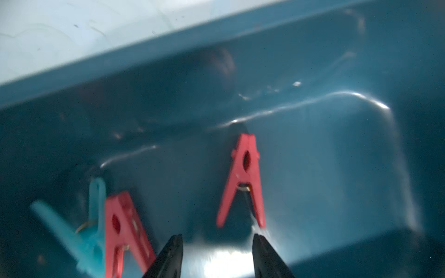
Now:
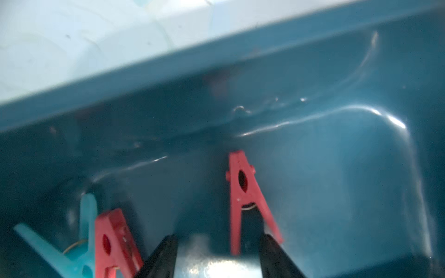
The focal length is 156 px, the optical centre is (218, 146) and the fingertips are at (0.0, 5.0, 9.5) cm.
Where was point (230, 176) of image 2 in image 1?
[237, 154]
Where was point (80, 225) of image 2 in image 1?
[90, 206]
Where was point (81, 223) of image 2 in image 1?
[91, 205]
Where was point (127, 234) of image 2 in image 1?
[135, 216]
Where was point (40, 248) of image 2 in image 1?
[54, 226]
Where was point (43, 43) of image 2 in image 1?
[51, 32]
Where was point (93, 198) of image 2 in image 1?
[102, 181]
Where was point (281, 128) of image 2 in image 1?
[278, 113]
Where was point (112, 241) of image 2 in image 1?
[121, 221]
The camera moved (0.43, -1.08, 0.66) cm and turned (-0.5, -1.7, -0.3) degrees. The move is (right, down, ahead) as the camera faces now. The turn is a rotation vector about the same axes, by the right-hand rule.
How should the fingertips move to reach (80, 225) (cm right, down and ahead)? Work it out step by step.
Same point in image 1: (90, 206)
Lens distortion: small
With the camera's turn undone = (90, 206) rotated by (0.5, 1.7, 0.3) degrees = (98, 202)
Disparity in y = 202 − 225 = -23 px
Pixels from centre = 202 − 146 = 56 px
Depth = (focal length × move down − pixels from centre × move ahead) ÷ disparity = (156 × (-1.08) − 56 × 0.66) ÷ (-23) = (-168.48 − 36.96) ÷ (-23) = -205.44 ÷ (-23) = 8.9 cm
Right of the camera ≈ -7.9 cm
Down from the camera ≈ 4.2 cm
From the fingertips = (right, down, depth) − fingertips = (-7.9, 4.2, 8.9) − (0.0, 5.0, 9.5) = (-7.9, -0.8, -0.6) cm
Between the fingers? no
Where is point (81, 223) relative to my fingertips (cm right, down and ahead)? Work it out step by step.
Same point in image 1: (91, 205)
Lens distortion: small
With the camera's turn undone = (91, 205) rotated by (0.5, 1.7, 0.3) degrees = (99, 201)
Disparity in y = 201 − 223 = -22 px
Pixels from centre = 201 − 146 = 55 px
Depth = (focal length × move down − pixels from centre × move ahead) ÷ disparity = (156 × (-1.08) − 55 × 0.66) ÷ (-22) = (-168.48 − 36.3) ÷ (-22) = -204.78 ÷ (-22) = 9.3 cm
Right of the camera ≈ -8.1 cm
Down from the camera ≈ 4.3 cm
From the fingertips = (right, down, depth) − fingertips = (-8.1, 4.3, 9.3) − (0.0, 5.0, 9.5) = (-8.1, -0.7, -0.2) cm
Between the fingers? no
